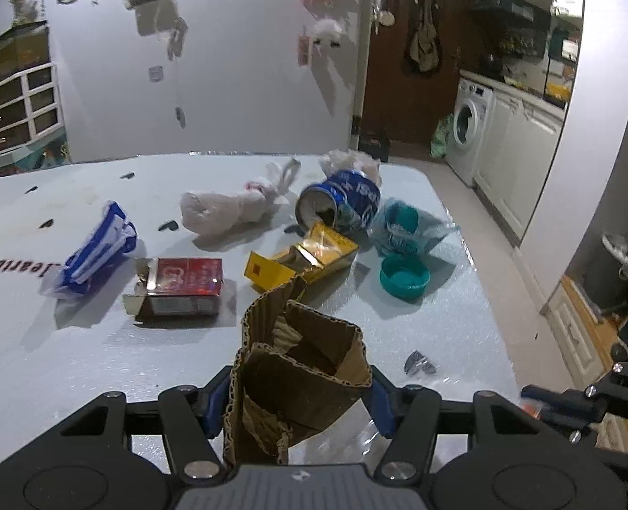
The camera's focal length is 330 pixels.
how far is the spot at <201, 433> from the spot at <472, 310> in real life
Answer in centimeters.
29.9 cm.
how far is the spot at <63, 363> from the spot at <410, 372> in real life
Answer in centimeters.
29.9 cm.
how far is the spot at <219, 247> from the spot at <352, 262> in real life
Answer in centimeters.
14.7 cm.
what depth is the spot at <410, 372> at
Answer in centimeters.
24.4 cm.
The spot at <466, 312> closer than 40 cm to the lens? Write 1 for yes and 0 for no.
1
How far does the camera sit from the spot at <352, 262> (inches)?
13.8 in.
